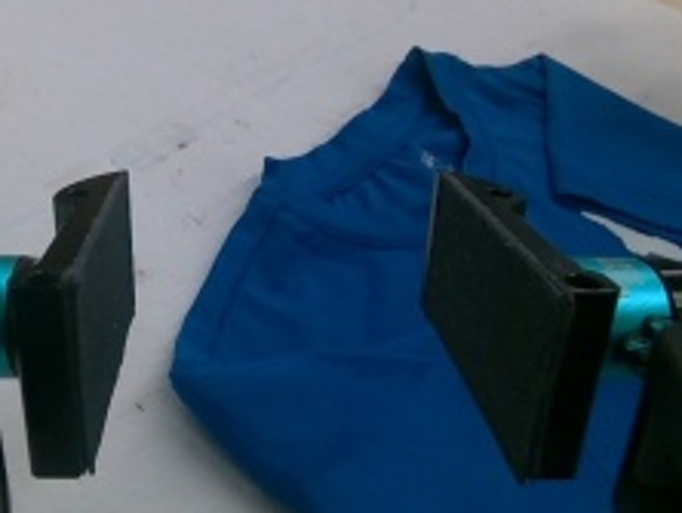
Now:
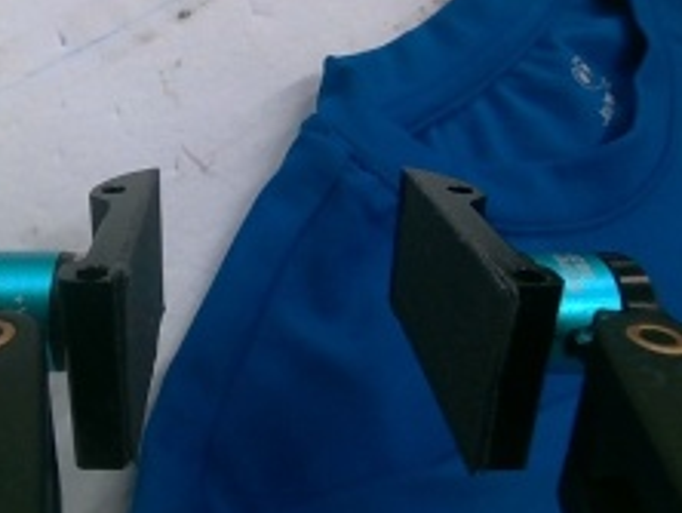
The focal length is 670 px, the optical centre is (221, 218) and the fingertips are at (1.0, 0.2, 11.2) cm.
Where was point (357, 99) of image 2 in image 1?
[284, 178]
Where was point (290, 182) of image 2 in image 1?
[247, 222]
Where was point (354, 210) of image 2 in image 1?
[285, 234]
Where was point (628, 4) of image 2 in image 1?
[459, 121]
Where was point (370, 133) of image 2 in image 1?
[294, 196]
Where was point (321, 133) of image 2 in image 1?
[262, 194]
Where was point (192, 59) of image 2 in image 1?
[188, 168]
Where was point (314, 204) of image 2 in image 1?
[261, 232]
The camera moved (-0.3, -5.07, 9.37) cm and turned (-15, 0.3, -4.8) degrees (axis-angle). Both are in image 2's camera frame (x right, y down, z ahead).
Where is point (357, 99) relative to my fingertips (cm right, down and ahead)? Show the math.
Match in image 1: (284, 178)
Lens distortion: small
Corrected for the turn = (284, 178) rotated by (15, -0.3, 4.8) degrees = (294, 1)
Disparity in y = 1 - 99 = -98 px
Pixels from centre = 1 - 218 = -217 px
Depth = (focal length × move down - pixels from centre × move ahead) / disparity = (670 × (-5.07) - (-217) × 9.37) / (-98) = (-3396.9 - (-2033.29)) / (-98) = -1363.61 / (-98) = 13.9 cm
Right of the camera = (x - centre x) × depth / focal length = (357 - 221) × 13.9 / 670 = 2.8 cm
Down from the camera = (y - centre y) × depth / focal length = (99 - 218) × 13.9 / 670 = -2.5 cm
Offset = (right, down, depth) - fingertips = (2.8, -2.5, 13.9) - (1.0, 0.2, 11.2) = (1.8, -2.7, 2.7) cm
Between the fingers? no
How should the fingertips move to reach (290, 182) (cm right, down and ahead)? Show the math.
Match in image 1: (247, 222)
Lens distortion: small
Corrected for the turn = (247, 222) rotated by (15, -0.3, 4.8) degrees = (251, 45)
Disparity in y = 45 - 182 = -137 px
Pixels from centre = 45 - 218 = -173 px
Depth = (focal length × move down - pixels from centre × move ahead) / disparity = (670 × (-5.07) - (-173) × 9.37) / (-137) = (-3396.9 - (-1621.01)) / (-137) = -1775.89 / (-137) = 13.0 cm
Right of the camera = (x - centre x) × depth / focal length = (290 - 221) × 13.0 / 670 = 1.3 cm
Down from the camera = (y - centre y) × depth / focal length = (182 - 218) × 13.0 / 670 = -0.7 cm
Offset = (right, down, depth) - fingertips = (1.3, -0.7, 13.0) - (1.0, 0.2, 11.2) = (0.3, -0.9, 1.8) cm
Between the fingers? no
